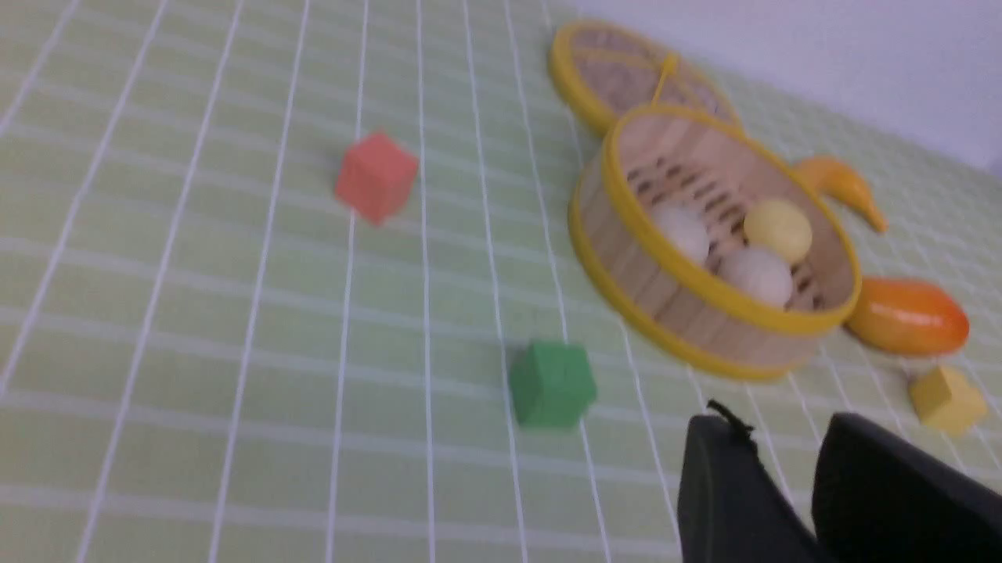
Which of the green cube seen at (551, 381) or the basket seen at (676, 157) could be photographed in full against the smaller backdrop?
A: the green cube B: the basket
=> A: the green cube
Suppose the basket seen at (676, 157) gets nudged to the left in the picture; would it end up more centred?
A: no B: yes
=> B: yes
If a gripper can open just wide enough to grasp the basket seen at (676, 157), can it open wide enough to grasp the green cube seen at (551, 381)?
A: no B: yes
=> B: yes
